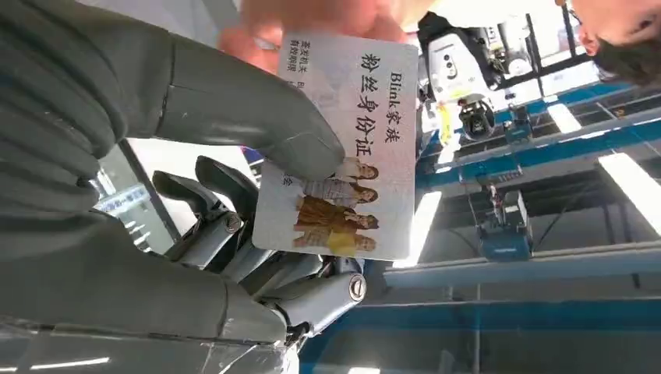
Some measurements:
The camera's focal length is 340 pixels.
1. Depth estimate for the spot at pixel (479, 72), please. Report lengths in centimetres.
159 cm
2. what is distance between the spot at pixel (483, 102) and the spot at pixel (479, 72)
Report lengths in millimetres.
194 mm
